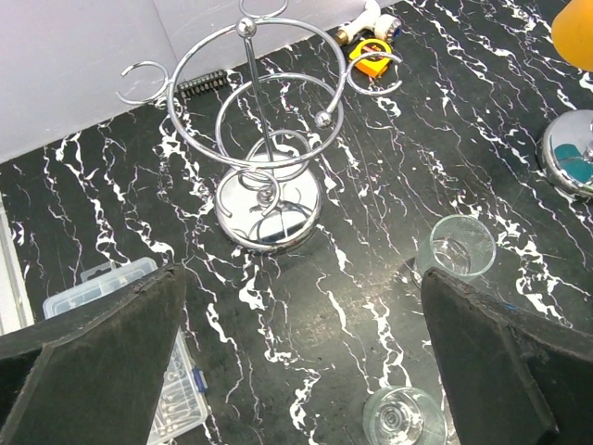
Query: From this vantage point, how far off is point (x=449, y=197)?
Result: 54.8 centimeters
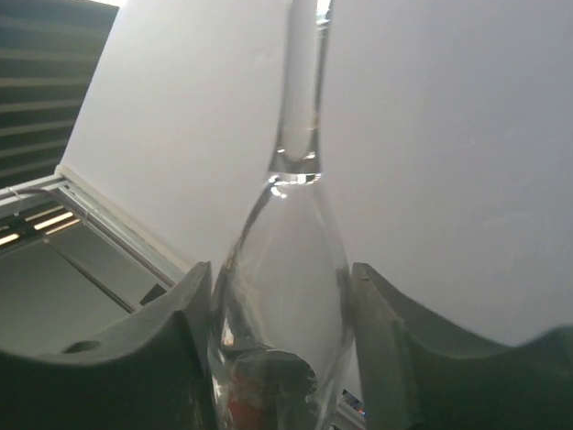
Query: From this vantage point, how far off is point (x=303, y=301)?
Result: 13.5 centimeters
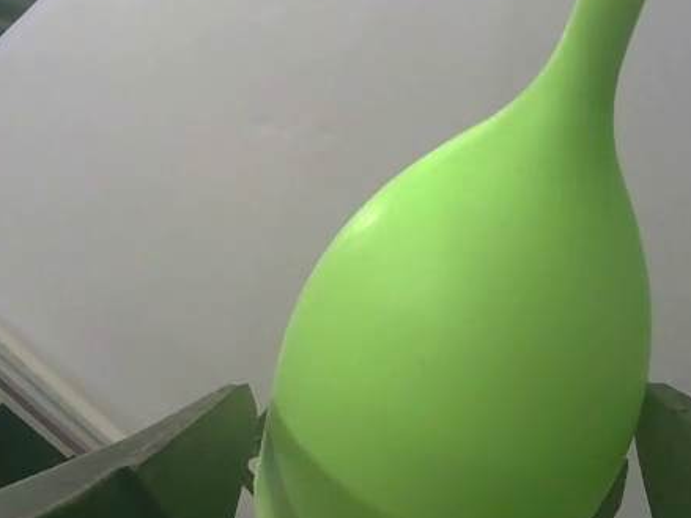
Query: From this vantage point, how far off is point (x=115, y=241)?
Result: 77.3 centimeters
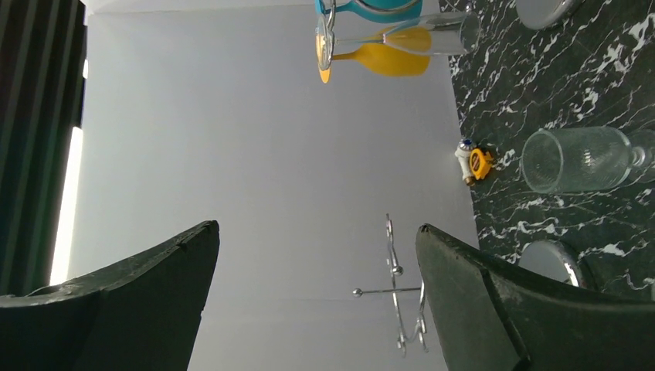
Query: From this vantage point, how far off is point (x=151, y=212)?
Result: 78.5 centimeters
